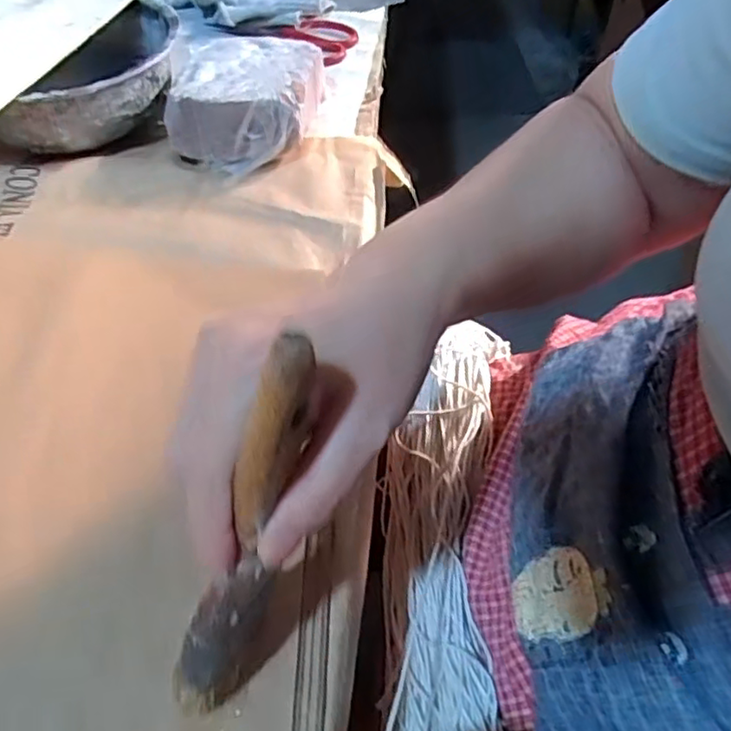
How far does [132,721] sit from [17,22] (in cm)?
61.4

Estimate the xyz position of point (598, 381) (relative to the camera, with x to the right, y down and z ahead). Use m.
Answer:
(0.120, 0.008, 0.339)

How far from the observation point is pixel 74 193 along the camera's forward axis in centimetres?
51.6

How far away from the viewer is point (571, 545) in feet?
1.016

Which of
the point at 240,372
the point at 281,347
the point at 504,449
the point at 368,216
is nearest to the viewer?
the point at 281,347

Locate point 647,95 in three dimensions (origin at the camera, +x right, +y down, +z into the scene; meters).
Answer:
(0.122, -0.118, 0.283)

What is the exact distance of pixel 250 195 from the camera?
0.518 metres

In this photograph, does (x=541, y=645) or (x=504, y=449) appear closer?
(x=541, y=645)

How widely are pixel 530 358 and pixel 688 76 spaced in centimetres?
26.9

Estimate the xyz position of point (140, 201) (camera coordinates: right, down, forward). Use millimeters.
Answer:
(-190, -138, 518)

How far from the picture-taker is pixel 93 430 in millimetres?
328

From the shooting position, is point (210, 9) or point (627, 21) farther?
point (627, 21)

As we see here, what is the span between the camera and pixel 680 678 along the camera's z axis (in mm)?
259

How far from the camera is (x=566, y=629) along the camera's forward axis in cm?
29.6

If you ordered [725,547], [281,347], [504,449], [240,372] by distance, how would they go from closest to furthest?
1. [281,347]
2. [240,372]
3. [725,547]
4. [504,449]

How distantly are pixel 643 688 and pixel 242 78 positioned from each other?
50.6cm

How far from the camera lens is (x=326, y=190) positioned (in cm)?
52.4

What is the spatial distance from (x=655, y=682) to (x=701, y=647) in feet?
0.075

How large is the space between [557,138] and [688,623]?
0.226 m

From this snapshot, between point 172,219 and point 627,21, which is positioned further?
point 627,21

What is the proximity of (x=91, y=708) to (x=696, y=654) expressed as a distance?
0.249m

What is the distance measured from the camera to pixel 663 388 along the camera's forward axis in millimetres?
306

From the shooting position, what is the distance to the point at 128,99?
528 mm
